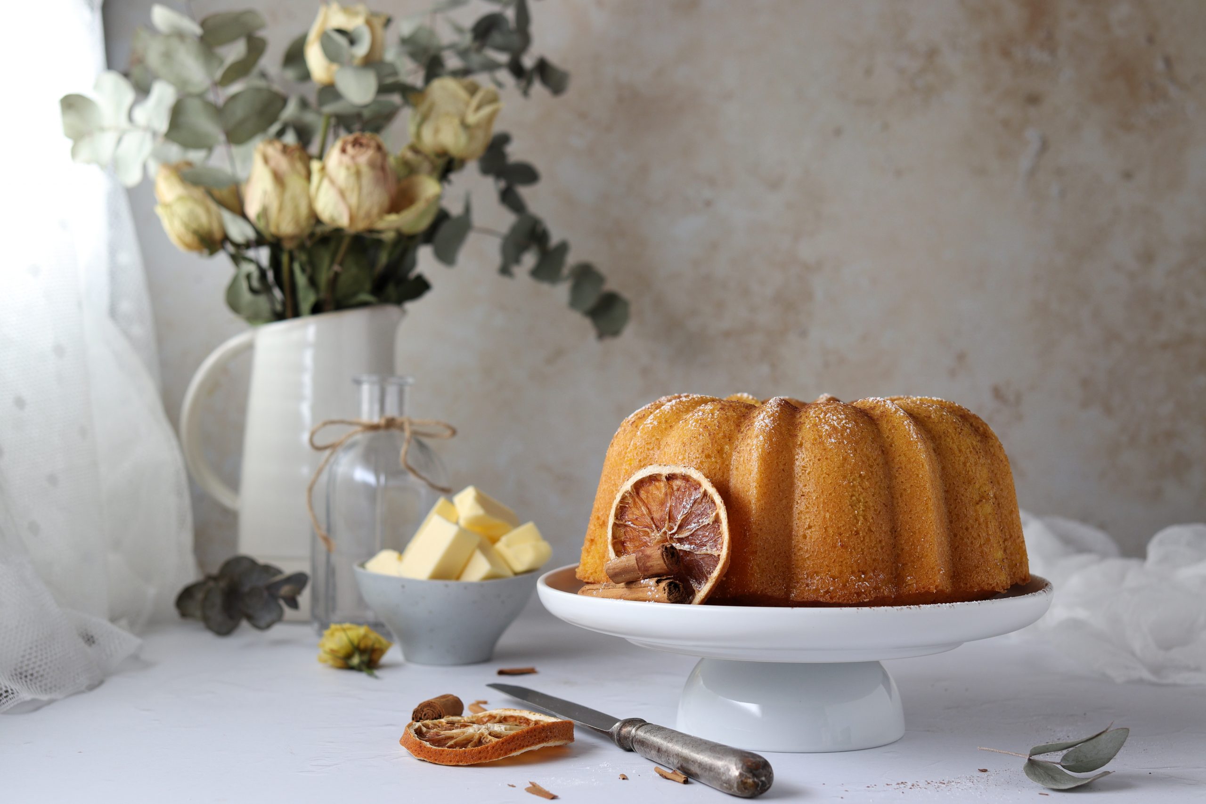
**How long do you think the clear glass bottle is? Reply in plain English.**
The estimate for the length of the clear glass bottle is 187 millimeters.

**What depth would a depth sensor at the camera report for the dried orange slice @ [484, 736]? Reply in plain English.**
Measured from the camera, the dried orange slice @ [484, 736] is 777 millimeters away.

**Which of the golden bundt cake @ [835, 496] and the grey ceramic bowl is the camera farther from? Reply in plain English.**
In this photo, of the golden bundt cake @ [835, 496] and the grey ceramic bowl, the more distant one is the grey ceramic bowl.

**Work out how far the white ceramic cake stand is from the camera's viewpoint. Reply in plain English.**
In camera coordinates, the white ceramic cake stand has a depth of 737 millimeters.

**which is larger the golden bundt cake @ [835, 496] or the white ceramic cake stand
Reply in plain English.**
Comparing the golden bundt cake @ [835, 496] and the white ceramic cake stand, the one that measures more along its longest axis is the white ceramic cake stand.

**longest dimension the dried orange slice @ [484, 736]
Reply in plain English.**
The real-world length of the dried orange slice @ [484, 736] comes to approximately 90 millimeters.

